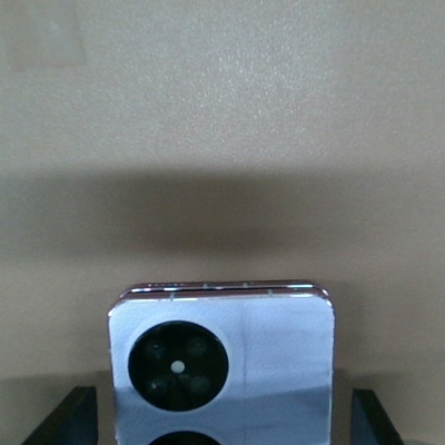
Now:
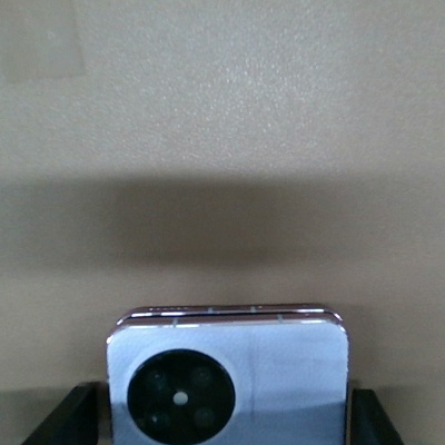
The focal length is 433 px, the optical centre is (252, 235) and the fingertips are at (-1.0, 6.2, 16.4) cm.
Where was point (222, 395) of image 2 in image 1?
[216, 364]
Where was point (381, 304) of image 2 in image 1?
[366, 282]
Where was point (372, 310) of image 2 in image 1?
[358, 288]
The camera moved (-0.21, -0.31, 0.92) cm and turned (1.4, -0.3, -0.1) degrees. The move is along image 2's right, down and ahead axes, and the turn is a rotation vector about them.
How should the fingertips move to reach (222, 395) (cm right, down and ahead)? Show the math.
Same point in image 1: (216, 364)
Lens distortion: small
With the camera's turn undone = (216, 364) rotated by (-1.4, 0.3, 0.1) degrees = (218, 375)
Disparity in y = 375 − 395 = -20 px
Pixels from centre = 375 − 235 = 140 px
Depth = (focal length × move down − pixels from centre × move ahead) ÷ disparity = (433 × (-0.31) − 140 × 0.92) ÷ (-20) = (-134.23 − 128.8) ÷ (-20) = -263.03 ÷ (-20) = 13.2 cm
Right of the camera = (x − centre x) × depth ÷ focal length = (222 − 252) × 13.2 ÷ 433 = -0.9 cm
Down from the camera = (y − centre y) × depth ÷ focal length = (395 − 235) × 13.2 ÷ 433 = 4.9 cm
Offset = (right, down, depth) − fingertips = (-0.9, 4.9, 13.2) − (-1.0, 6.2, 16.4) = (0.1, -1.3, -3.2) cm
Between the fingers? maybe
